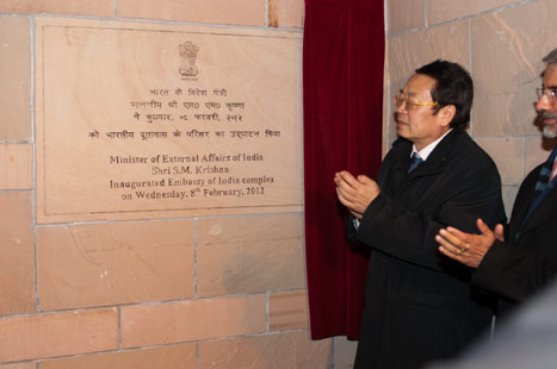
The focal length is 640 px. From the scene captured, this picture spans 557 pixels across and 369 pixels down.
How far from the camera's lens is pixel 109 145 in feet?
9.48

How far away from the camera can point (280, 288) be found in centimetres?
322

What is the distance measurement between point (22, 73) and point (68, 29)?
277 mm

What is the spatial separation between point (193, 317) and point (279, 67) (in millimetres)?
1284

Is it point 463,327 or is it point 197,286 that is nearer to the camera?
point 463,327

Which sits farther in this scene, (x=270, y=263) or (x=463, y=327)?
(x=270, y=263)

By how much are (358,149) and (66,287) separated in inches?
60.1

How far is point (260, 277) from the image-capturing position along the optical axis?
3177 mm

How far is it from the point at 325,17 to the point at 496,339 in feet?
9.69

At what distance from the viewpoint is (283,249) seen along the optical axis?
3.22 metres

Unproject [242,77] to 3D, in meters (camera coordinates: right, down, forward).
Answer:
(-0.17, -0.52, 3.10)

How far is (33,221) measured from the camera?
2793 mm

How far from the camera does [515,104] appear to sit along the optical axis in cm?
259

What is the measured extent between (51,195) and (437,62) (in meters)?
1.74

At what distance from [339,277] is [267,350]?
51 centimetres

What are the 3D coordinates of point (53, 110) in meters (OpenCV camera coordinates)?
(-0.98, -0.32, 2.80)

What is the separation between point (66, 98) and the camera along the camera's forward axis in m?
2.82

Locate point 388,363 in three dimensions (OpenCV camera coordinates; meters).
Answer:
(0.42, 0.68, 2.43)

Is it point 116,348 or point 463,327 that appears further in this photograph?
point 116,348

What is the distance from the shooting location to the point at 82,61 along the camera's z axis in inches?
112

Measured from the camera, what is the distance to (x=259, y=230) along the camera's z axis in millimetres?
3160
